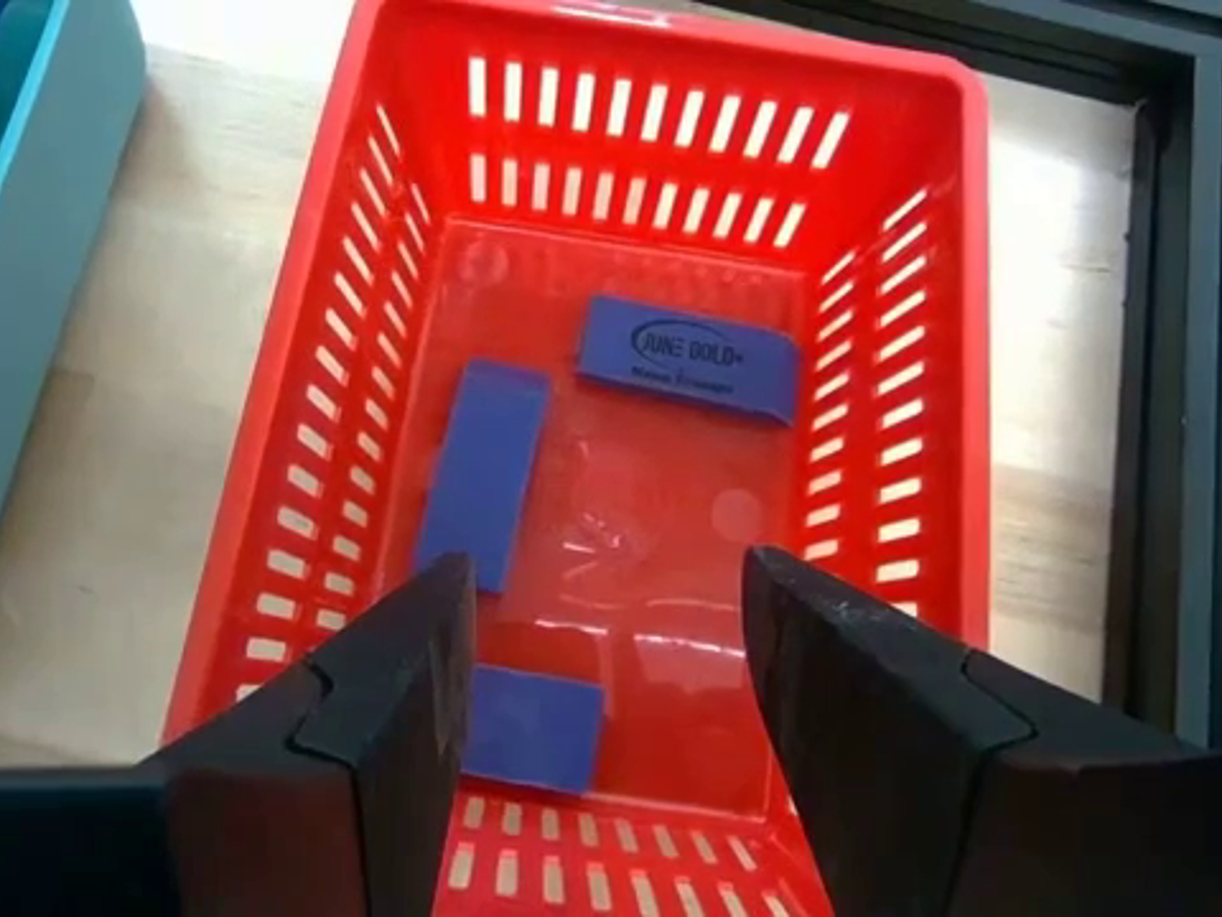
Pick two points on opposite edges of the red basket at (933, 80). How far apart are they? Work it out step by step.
Physical size ≈ 11.7 cm
Edges: (249, 398), (988, 546)
Size in pixels = √((988 − 249)² + (546 − 398)²) = 754 px
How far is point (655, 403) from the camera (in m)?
0.189
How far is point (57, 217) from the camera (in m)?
0.166
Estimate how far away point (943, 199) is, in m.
0.153
